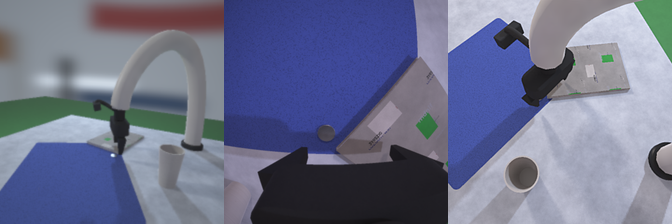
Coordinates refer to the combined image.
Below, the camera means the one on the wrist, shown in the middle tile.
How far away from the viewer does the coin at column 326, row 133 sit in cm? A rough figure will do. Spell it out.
Eighteen centimetres

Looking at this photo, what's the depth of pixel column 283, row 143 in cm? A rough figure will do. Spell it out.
Eighteen centimetres

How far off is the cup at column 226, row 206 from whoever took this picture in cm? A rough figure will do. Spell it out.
Fourteen centimetres

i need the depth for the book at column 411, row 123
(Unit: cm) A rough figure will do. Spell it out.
Seventeen centimetres

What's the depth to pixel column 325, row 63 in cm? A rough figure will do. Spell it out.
Sixteen centimetres

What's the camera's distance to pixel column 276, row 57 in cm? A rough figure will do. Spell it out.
Fifteen centimetres

